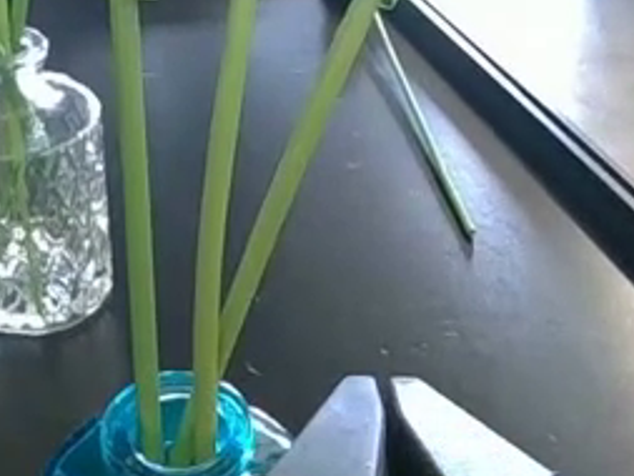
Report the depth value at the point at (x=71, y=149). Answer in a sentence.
The distance from the camera to the point at (x=71, y=149) is 11.4 in.
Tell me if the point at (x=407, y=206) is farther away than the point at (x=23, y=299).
yes
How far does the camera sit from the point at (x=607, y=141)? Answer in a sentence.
From where the picture was taken, the point at (x=607, y=141) is about 85.3 in away.
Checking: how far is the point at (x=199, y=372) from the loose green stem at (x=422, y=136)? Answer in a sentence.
From the point at (x=199, y=372) to the loose green stem at (x=422, y=136) it is 13.2 in.
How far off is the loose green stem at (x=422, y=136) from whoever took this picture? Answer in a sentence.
Relative to the camera, the loose green stem at (x=422, y=136) sits at a depth of 18.4 in.
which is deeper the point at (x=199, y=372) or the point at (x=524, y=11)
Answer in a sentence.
Given the point at (x=199, y=372) and the point at (x=524, y=11), the farther one from the lens is the point at (x=524, y=11).
